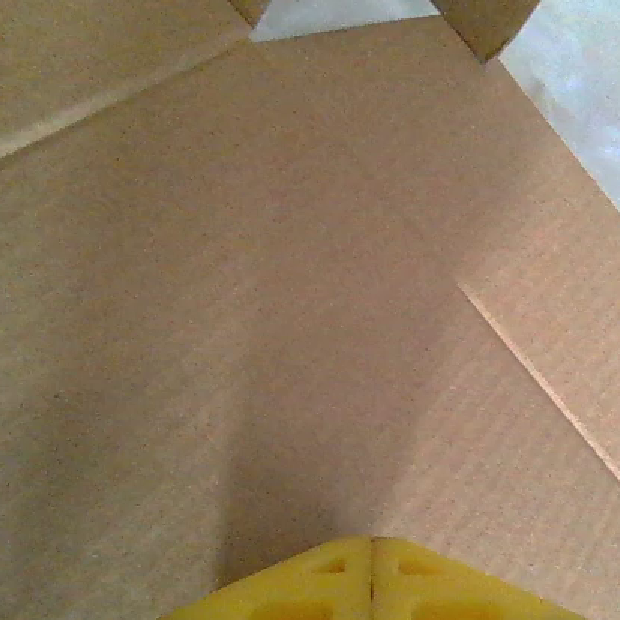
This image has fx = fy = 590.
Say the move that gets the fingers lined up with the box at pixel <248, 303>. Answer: 2.2 centimeters to the left and 3.4 centimeters up in the gripper frame.
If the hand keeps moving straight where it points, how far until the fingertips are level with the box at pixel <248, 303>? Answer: About 2.9 centimeters, forward only.
